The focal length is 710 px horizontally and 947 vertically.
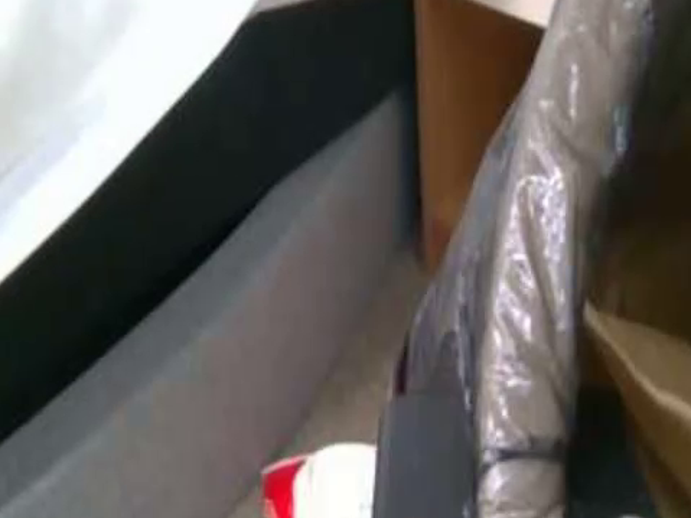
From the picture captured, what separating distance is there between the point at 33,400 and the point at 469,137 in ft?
1.641

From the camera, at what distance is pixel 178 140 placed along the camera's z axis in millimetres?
586

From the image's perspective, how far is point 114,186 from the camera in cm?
55.4

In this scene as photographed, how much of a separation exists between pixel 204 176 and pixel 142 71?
15.5cm

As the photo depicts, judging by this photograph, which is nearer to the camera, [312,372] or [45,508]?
[45,508]

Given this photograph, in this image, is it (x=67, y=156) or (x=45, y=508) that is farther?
(x=45, y=508)

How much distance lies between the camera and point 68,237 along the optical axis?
538mm

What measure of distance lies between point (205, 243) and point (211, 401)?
112mm

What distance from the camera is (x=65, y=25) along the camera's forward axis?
1.441 feet

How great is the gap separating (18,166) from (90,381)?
0.184 m

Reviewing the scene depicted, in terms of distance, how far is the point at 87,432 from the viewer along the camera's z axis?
0.576m

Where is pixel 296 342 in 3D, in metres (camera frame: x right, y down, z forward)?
(-0.049, 0.065, 0.737)

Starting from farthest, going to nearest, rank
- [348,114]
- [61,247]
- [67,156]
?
[348,114], [61,247], [67,156]

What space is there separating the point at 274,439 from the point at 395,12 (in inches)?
13.92

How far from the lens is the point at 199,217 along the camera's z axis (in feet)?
2.063

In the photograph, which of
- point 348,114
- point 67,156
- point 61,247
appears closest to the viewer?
point 67,156

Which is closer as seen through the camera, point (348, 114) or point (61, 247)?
point (61, 247)

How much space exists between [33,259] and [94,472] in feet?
0.478

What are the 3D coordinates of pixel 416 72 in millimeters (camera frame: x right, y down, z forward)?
(80, -153, 795)

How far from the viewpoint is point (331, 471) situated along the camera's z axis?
0.667m

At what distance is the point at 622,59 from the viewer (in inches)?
4.56

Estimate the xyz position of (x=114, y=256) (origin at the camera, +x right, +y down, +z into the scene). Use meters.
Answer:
(-0.177, 0.000, 0.573)

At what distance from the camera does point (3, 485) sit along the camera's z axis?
1.779 feet
